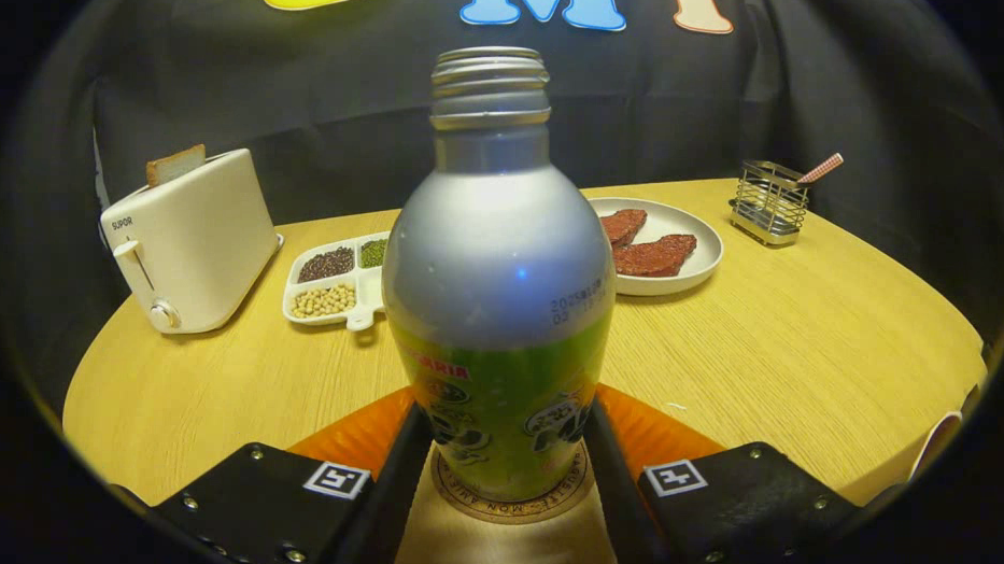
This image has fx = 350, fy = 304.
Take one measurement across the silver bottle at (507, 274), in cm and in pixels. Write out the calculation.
Physical span ≈ 5.7 cm
Edges: (383, 274), (613, 274)
Apparent span = 613 - 383 = 230 px
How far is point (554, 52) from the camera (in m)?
0.54
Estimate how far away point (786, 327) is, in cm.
22.5
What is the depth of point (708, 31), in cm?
56.1
